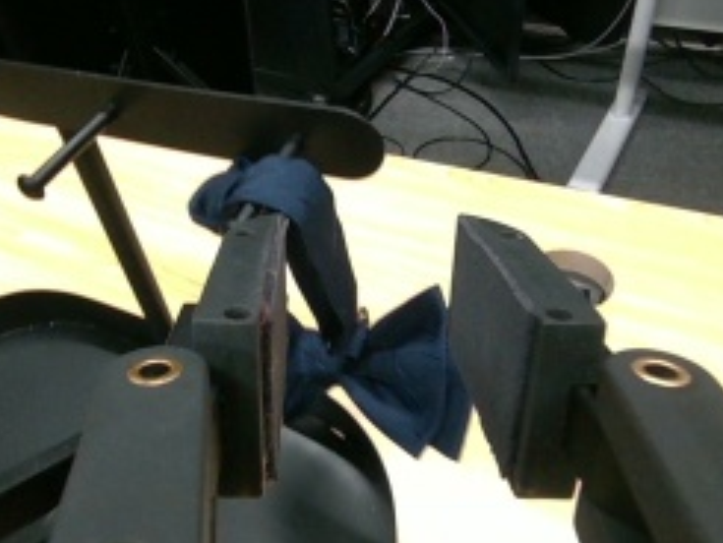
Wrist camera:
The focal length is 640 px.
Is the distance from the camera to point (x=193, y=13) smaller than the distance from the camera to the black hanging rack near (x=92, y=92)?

no

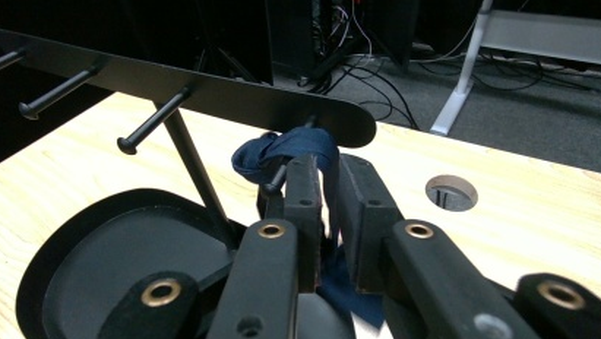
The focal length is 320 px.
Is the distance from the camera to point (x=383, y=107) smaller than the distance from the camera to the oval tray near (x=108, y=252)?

no

